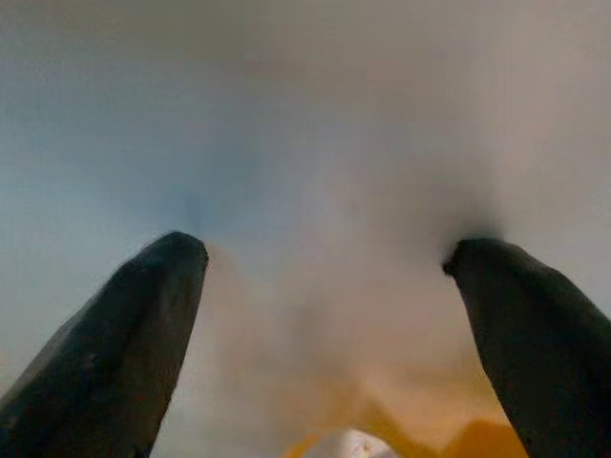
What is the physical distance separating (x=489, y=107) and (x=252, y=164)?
0.05 m

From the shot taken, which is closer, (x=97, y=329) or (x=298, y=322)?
(x=97, y=329)

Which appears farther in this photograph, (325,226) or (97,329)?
(325,226)

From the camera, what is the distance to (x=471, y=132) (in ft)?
0.28

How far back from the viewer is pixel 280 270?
4.30 inches

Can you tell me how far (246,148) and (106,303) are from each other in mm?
44

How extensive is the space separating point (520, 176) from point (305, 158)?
0.05m

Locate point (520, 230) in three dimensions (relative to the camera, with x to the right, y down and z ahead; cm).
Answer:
(5.4, 0.1, 9.6)

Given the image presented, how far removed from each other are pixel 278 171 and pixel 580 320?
2.59 inches

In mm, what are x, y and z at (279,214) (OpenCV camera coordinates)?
(-7, -3, 99)

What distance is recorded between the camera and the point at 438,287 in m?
0.10

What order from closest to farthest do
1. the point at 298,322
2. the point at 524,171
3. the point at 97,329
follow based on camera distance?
the point at 97,329, the point at 524,171, the point at 298,322

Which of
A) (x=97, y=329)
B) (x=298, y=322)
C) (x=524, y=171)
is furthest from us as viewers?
(x=298, y=322)

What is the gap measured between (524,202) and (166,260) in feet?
0.28

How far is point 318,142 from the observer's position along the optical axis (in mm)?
87

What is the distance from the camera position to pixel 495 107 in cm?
7.9

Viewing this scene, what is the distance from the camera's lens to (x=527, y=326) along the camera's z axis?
2.80 inches

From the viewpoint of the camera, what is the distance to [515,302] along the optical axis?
75 millimetres

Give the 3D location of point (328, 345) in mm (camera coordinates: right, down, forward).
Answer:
(8, 39, 125)

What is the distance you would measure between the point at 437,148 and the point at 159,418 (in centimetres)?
8.0

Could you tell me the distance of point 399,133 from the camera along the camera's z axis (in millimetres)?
85

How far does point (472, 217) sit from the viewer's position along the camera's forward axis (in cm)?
9.5
